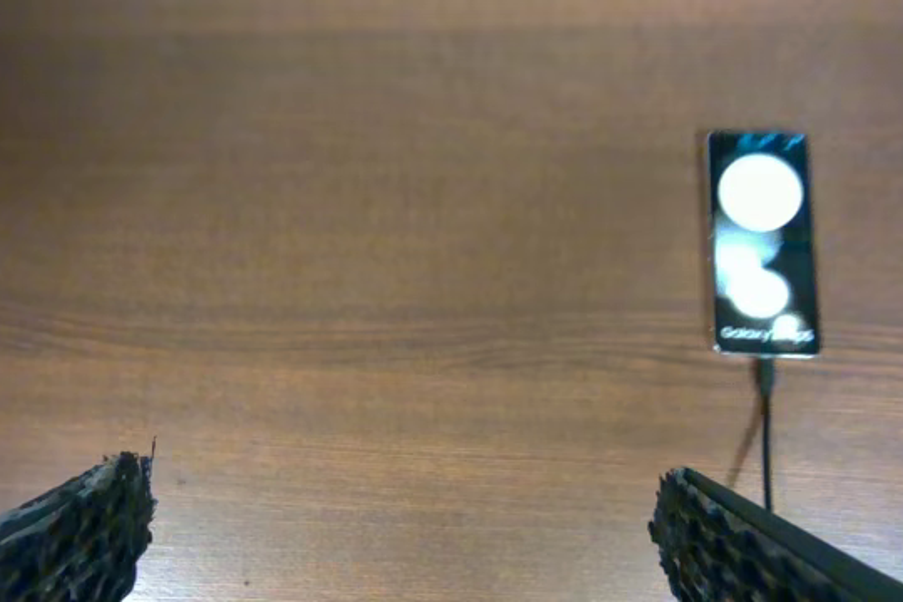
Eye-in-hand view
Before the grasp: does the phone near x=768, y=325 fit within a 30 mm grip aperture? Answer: Nope.
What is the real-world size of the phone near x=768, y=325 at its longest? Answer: ~166 mm.
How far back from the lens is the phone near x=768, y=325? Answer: ~375 mm.
